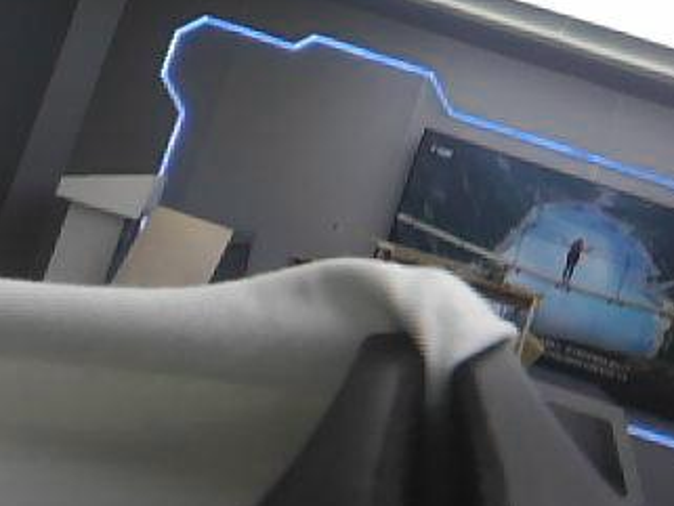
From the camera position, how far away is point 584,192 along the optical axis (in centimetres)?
539.6

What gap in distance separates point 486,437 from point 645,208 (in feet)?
18.089

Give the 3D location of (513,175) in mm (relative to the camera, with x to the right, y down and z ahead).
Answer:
(933, -407, 5436)

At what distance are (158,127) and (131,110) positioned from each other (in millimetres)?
184

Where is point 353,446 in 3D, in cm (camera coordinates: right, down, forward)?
(0.2, 1.7, 9.4)

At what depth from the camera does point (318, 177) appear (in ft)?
18.383

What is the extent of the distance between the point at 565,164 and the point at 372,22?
132.8 cm

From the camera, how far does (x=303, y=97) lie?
566.8 centimetres

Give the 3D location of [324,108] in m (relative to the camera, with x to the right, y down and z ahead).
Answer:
(-0.072, -0.791, 5.650)

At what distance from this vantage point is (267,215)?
18.385 feet

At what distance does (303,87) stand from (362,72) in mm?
334

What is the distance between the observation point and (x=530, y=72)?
5541mm

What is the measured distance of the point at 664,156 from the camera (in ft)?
17.765

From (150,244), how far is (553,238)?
2047 millimetres

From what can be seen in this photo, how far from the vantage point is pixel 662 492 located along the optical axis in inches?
209.69

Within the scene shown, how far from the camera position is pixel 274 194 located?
18.433 feet

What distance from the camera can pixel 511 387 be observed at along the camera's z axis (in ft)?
0.339
